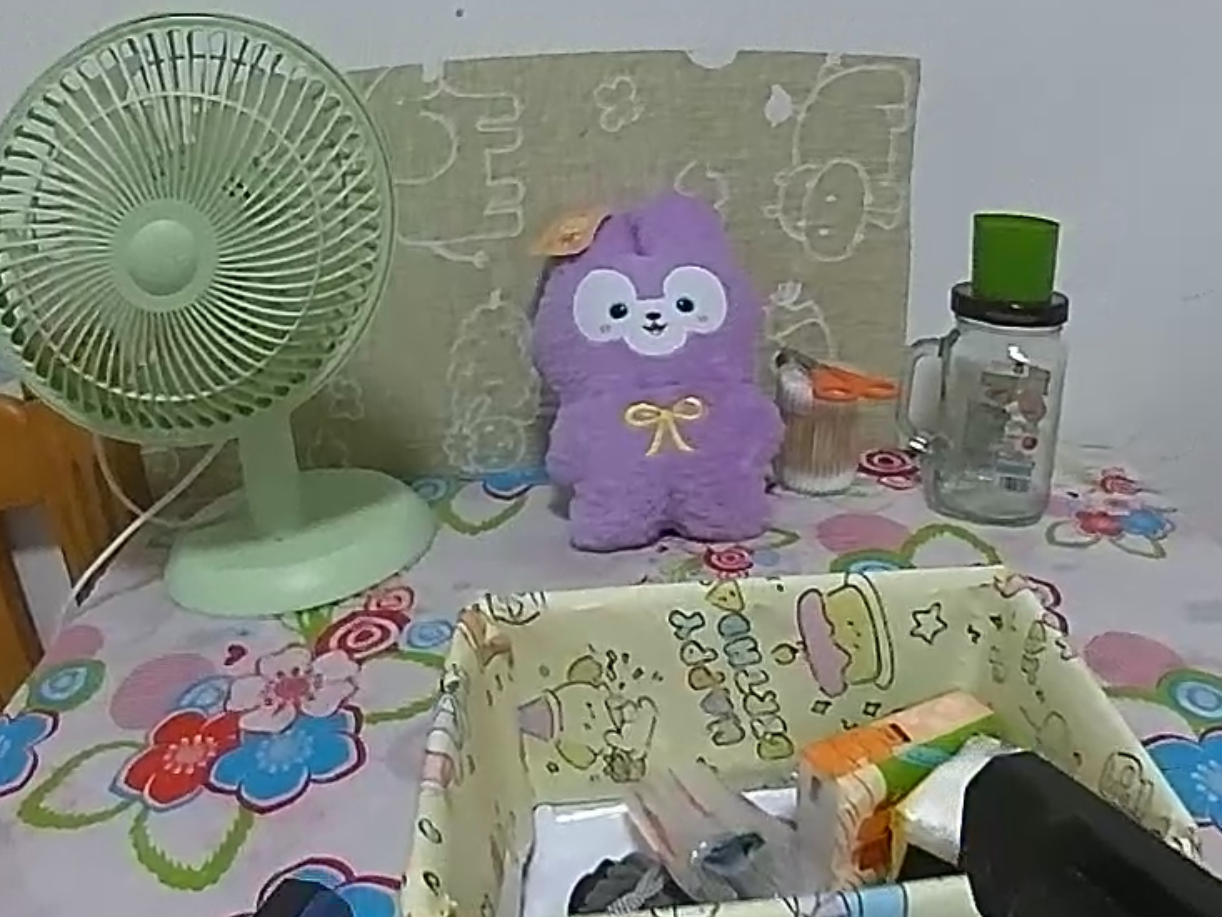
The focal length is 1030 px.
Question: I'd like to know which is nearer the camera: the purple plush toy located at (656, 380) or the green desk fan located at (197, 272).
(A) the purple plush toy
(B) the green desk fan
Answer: (B) the green desk fan

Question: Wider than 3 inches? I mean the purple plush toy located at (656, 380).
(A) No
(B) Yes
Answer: (B) Yes

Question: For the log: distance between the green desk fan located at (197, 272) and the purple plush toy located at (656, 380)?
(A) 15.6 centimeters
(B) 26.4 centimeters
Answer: (B) 26.4 centimeters

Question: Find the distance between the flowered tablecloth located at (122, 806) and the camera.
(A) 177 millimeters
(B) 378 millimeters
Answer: (B) 378 millimeters

